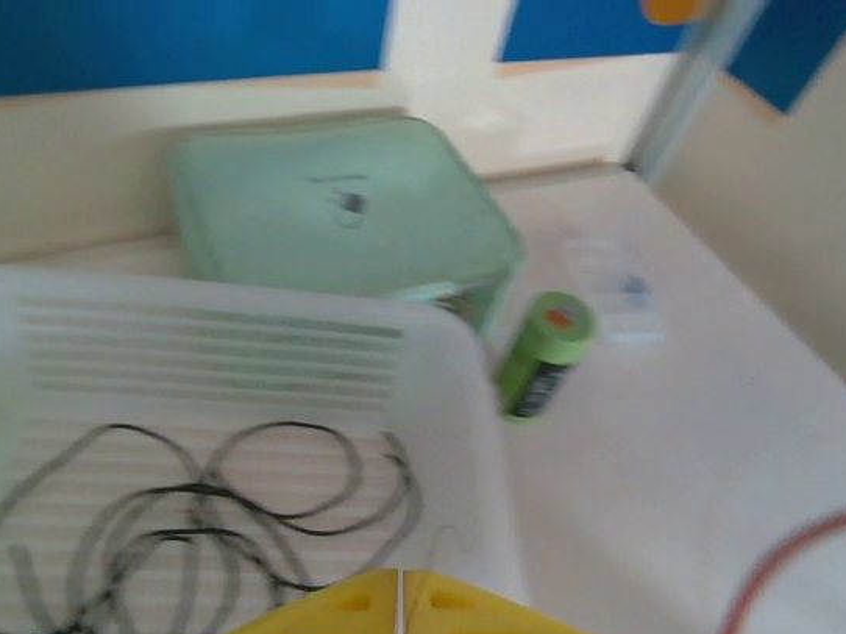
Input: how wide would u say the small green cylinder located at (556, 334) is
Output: ~4.2 cm
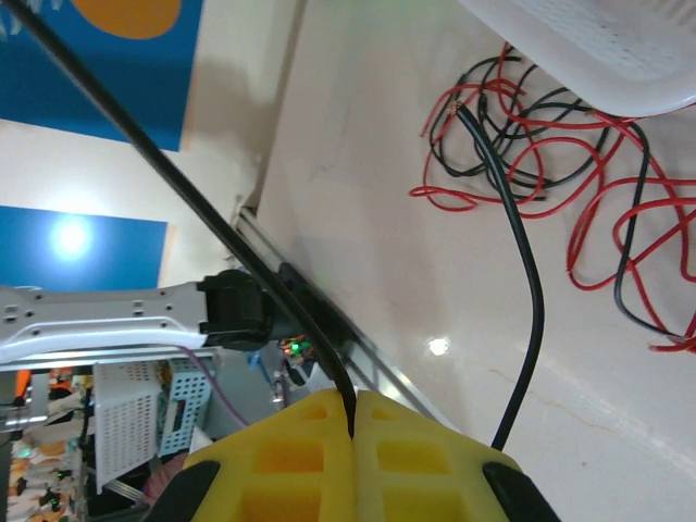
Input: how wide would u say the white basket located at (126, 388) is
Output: ~11.4 cm
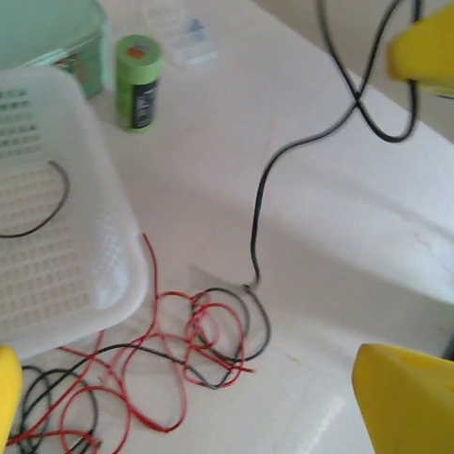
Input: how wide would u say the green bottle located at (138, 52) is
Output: ~4.5 cm
